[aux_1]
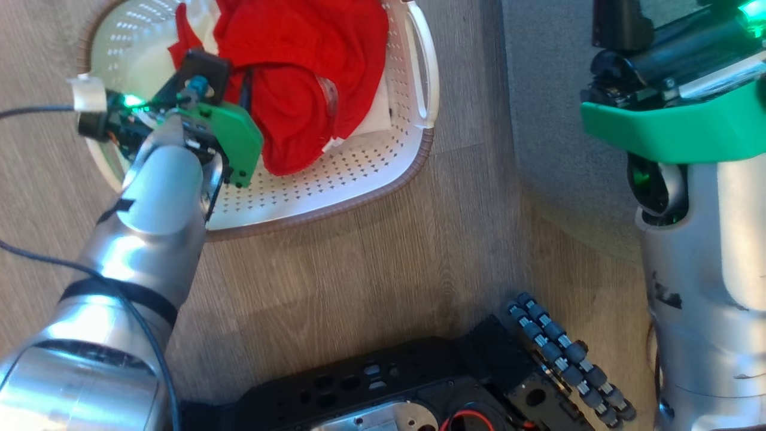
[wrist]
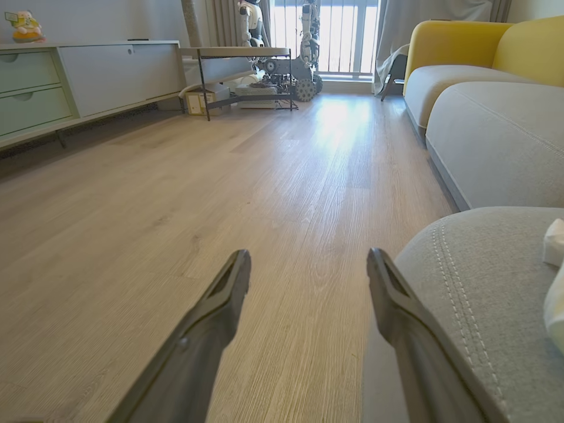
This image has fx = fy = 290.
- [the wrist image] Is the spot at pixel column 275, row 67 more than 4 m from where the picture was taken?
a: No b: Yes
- a
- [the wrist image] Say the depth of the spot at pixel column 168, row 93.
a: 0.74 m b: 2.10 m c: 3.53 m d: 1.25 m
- b
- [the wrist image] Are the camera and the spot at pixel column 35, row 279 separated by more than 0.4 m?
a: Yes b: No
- a
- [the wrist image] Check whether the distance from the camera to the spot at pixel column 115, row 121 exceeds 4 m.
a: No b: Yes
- a
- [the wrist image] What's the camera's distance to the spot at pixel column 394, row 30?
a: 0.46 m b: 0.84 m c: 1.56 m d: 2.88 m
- d
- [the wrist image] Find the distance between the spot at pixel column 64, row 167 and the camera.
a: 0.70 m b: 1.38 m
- b
